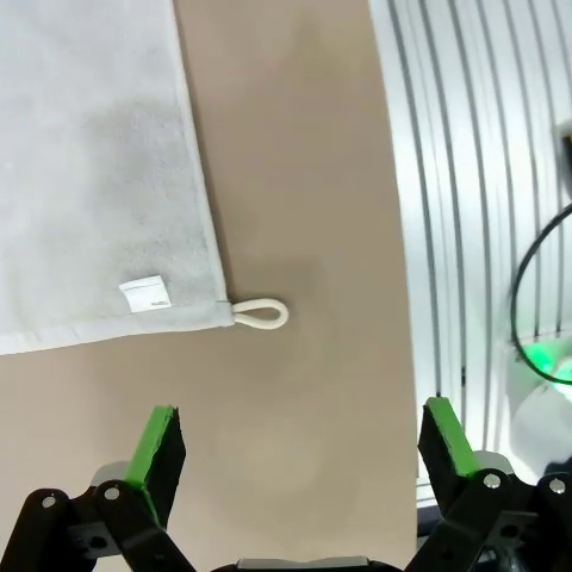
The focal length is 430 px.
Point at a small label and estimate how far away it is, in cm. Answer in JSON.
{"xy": [144, 294], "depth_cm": 28.8}
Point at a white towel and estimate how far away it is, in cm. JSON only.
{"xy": [54, 167], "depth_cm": 25.9}
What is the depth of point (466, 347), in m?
0.445
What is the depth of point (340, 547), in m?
0.373
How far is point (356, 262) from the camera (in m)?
0.275
